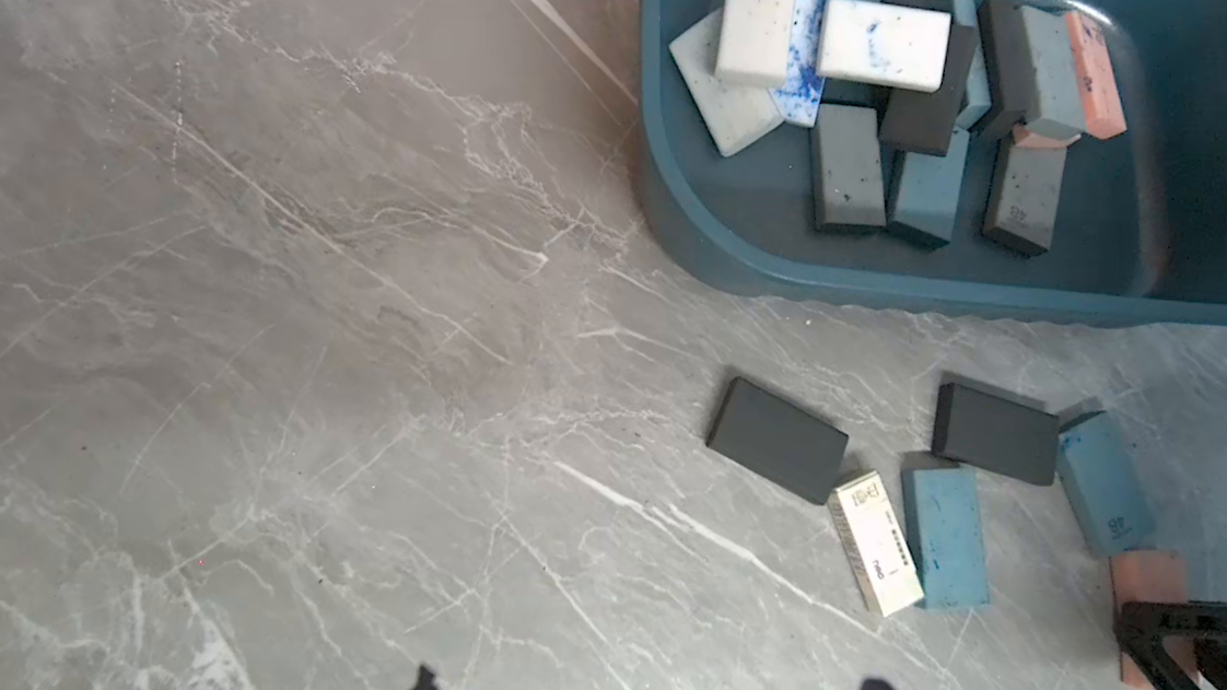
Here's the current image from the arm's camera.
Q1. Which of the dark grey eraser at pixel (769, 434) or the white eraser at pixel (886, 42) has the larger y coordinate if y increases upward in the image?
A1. the white eraser

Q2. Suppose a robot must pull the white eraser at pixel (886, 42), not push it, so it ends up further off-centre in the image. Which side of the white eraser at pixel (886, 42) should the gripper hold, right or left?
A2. right

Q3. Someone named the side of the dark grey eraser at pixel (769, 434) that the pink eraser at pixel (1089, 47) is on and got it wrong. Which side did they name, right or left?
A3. left

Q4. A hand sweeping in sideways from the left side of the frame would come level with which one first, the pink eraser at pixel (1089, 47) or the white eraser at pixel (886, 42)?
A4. the white eraser

